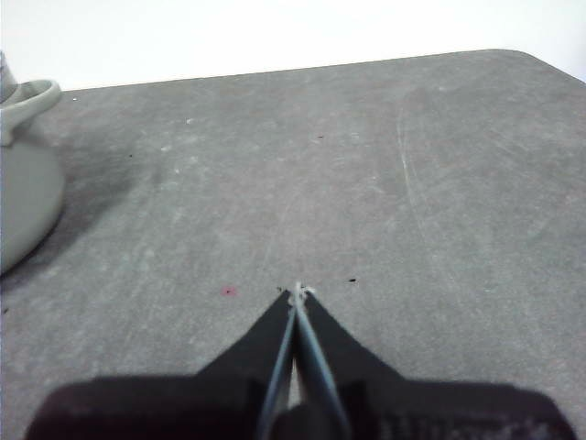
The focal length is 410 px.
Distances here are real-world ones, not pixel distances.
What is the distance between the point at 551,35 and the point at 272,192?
0.63 m

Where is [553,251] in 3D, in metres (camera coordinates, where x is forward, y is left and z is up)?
(0.307, -0.187, -0.024)

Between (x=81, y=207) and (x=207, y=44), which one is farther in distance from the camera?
(x=207, y=44)

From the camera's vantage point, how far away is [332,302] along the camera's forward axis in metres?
0.28

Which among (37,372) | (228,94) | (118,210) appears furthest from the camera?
(228,94)

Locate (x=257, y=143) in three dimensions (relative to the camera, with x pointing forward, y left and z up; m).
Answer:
(0.495, 0.051, 0.090)

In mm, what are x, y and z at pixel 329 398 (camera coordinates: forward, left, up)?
(79, -6, -34)

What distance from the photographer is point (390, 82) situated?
633mm

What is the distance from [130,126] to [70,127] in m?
0.09

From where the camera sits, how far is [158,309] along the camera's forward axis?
289 millimetres

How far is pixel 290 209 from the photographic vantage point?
14.82 inches

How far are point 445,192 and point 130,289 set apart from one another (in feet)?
0.92

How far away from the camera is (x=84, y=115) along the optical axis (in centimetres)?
61.4

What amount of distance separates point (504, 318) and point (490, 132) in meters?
0.28

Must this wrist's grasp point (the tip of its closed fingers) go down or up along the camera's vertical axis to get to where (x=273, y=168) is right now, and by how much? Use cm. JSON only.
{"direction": "up", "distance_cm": 8.0}

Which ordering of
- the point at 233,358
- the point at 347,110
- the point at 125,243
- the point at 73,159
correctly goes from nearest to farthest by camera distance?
the point at 233,358 < the point at 125,243 < the point at 73,159 < the point at 347,110

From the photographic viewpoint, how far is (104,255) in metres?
0.34

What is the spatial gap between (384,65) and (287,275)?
524 mm

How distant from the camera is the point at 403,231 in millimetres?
339

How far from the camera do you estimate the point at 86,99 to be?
0.68 metres

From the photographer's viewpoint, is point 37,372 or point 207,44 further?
point 207,44

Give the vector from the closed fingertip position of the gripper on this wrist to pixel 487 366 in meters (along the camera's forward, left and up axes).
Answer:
(0.102, -0.106, -0.058)

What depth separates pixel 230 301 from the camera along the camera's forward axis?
290mm

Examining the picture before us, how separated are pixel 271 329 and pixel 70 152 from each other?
50.6cm

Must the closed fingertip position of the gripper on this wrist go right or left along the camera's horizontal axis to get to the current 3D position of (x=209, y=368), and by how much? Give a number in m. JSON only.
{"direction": "left", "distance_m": 0.018}

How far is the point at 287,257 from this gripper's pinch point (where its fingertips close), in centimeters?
19.0

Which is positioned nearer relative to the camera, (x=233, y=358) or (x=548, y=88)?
(x=233, y=358)
